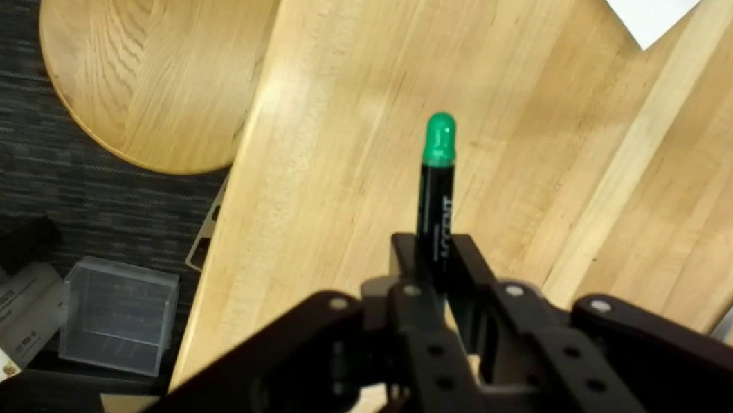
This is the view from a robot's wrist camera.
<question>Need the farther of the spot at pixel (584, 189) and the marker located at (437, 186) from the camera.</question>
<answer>spot at pixel (584, 189)</answer>
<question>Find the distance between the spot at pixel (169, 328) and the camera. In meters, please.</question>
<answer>1.546</answer>
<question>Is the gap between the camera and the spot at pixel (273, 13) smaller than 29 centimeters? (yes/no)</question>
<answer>No</answer>
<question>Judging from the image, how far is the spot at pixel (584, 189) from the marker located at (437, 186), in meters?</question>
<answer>0.276</answer>
